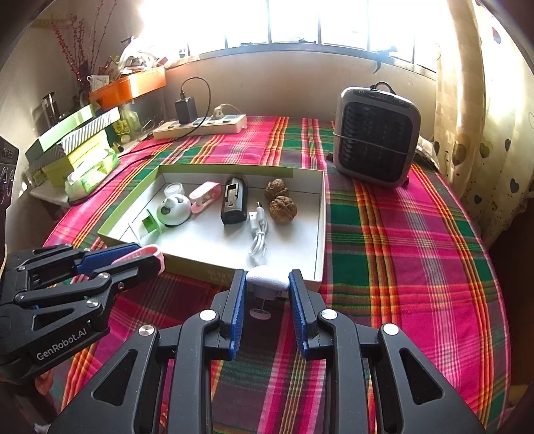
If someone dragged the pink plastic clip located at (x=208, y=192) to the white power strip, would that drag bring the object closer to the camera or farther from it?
farther
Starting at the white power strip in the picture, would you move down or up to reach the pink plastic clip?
down
